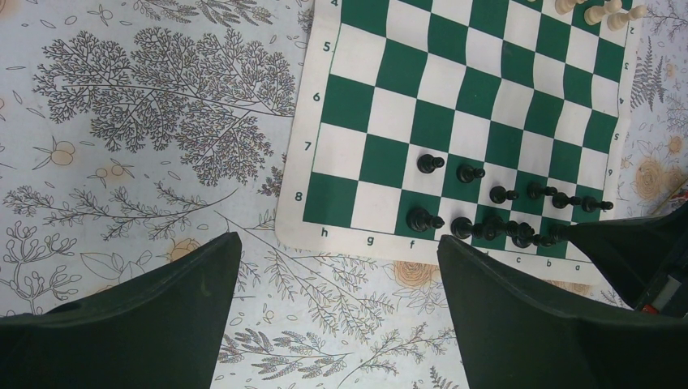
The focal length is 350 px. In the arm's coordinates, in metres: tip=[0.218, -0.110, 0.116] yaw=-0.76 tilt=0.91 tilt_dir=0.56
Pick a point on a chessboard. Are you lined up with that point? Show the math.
Chessboard: pixel (483, 84)
Spot straight below the gripper: (295, 223)
Gap right in the image ~ 0.161 m
Gap up in the image ~ 0.116 m
Image right, in the arm's axes = (cos(yaw), sin(yaw)) = (cos(-0.76), sin(-0.76)) = (0.725, -0.689)
Image up, in the arm's axes = (-sin(yaw), cos(yaw)) = (0.689, 0.725)
Move = gap right * image right + gap up * image up = 0.161 * (0.725, -0.689) + 0.116 * (0.689, 0.725) = (0.197, -0.027) m
Goal = tip + move = (0.218, -0.110) + (0.197, -0.027) = (0.415, -0.137) m
Distance to move = sqrt(0.197**2 + (-0.027)**2) = 0.199 m
Lined up (within 0.02 m)? 0.199 >= 0.02, so no
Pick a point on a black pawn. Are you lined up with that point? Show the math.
Black pawn: pixel (428, 162)
Spot straight below the gripper: (295, 223)
Gap right in the image ~ 0.104 m
Gap up in the image ~ 0.047 m
Image right, in the arm's axes = (cos(yaw), sin(yaw)) = (cos(-0.76), sin(-0.76)) = (0.725, -0.689)
Image up, in the arm's axes = (-sin(yaw), cos(yaw)) = (0.689, 0.725)
Move = gap right * image right + gap up * image up = 0.104 * (0.725, -0.689) + 0.047 * (0.689, 0.725) = (0.108, -0.038) m
Goal = tip + move = (0.218, -0.110) + (0.108, -0.038) = (0.326, -0.148) m
Distance to move = sqrt(0.108**2 + (-0.038)**2) = 0.114 m
Lined up (within 0.02 m)? 0.114 >= 0.02, so no
